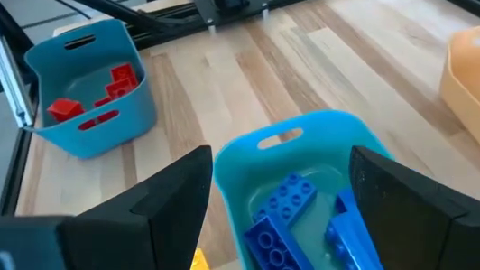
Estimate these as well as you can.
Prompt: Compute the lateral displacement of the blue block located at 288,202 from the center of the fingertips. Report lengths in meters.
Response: 0.021 right

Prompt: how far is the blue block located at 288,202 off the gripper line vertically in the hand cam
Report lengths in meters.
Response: 0.129 down

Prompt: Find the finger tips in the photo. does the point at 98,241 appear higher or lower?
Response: lower

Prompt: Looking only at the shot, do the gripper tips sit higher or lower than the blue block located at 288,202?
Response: higher

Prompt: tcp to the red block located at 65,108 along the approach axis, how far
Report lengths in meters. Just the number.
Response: 0.243

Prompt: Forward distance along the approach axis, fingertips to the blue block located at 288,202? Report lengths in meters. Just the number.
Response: 0.137

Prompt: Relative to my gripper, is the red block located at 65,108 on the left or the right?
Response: left

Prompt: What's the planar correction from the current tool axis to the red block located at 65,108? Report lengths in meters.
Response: 0.249 left and 0.071 down

